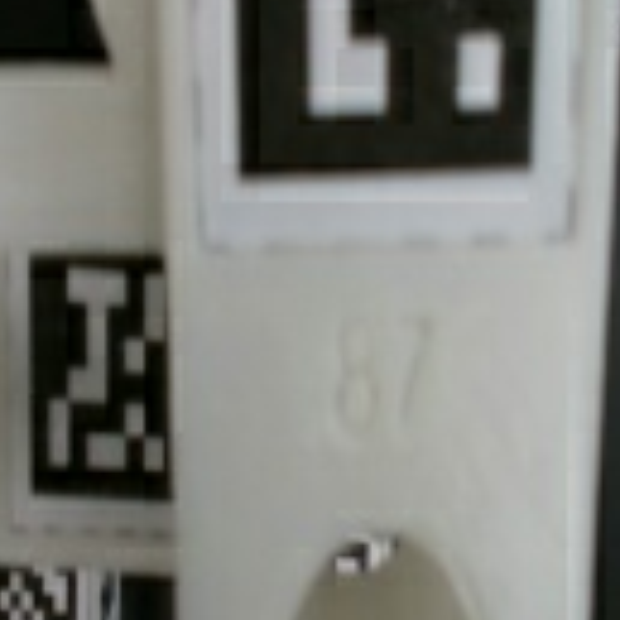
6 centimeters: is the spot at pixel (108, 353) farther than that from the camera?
Yes

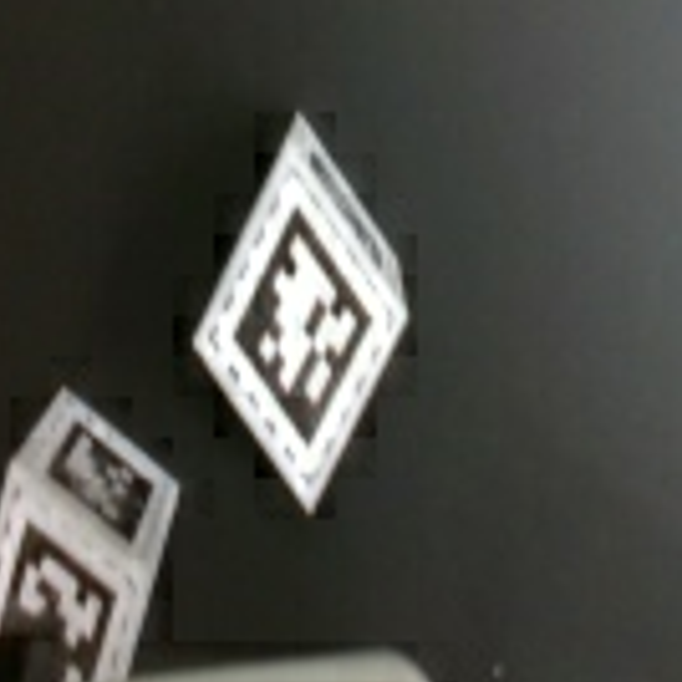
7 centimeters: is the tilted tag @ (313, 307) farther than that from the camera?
Yes

